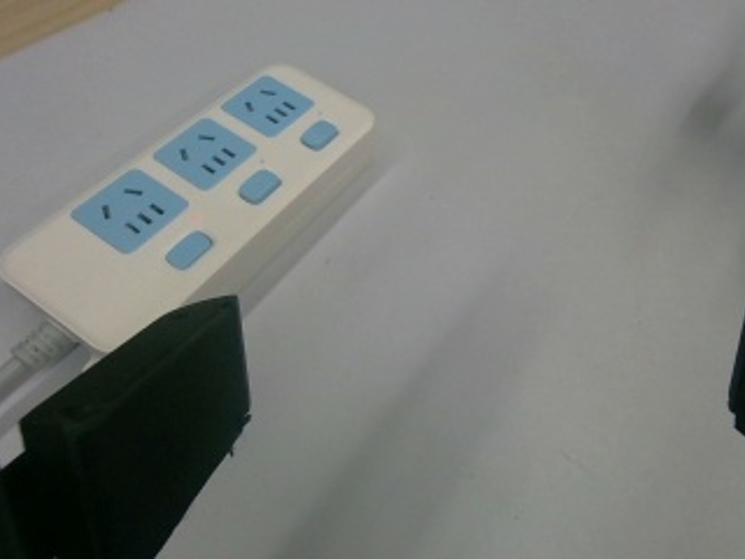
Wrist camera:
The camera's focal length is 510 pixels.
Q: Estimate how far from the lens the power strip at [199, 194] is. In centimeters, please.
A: Approximately 22.1 centimetres.
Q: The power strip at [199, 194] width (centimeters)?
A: Approximately 7.8 centimetres.
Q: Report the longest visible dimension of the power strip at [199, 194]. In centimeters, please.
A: Approximately 16.5 centimetres.
